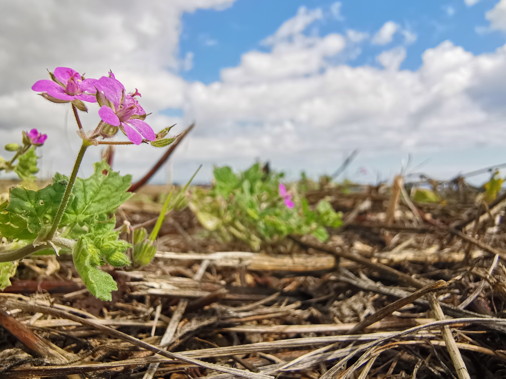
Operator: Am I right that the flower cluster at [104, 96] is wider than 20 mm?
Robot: yep
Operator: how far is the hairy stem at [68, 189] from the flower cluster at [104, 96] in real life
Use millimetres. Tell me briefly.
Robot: 24 mm or so.
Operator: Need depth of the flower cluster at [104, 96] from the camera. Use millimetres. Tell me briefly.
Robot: That's 120 mm.
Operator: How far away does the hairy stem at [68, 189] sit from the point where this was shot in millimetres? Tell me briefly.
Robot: Somewhere near 116 mm.
